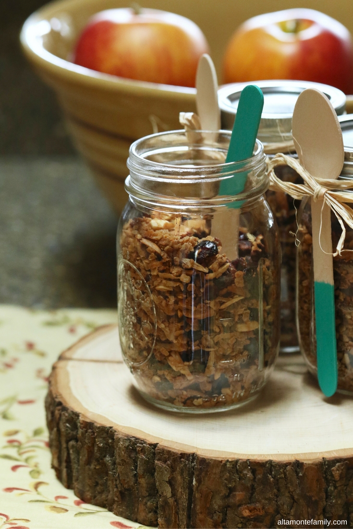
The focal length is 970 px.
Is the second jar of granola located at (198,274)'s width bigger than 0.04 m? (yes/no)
yes
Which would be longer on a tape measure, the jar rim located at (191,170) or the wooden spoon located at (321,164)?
wooden spoon
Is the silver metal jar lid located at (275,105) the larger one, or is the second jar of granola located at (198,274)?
second jar of granola
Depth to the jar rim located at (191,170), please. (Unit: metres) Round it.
0.46
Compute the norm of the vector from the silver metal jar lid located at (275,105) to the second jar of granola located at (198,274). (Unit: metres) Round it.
0.12
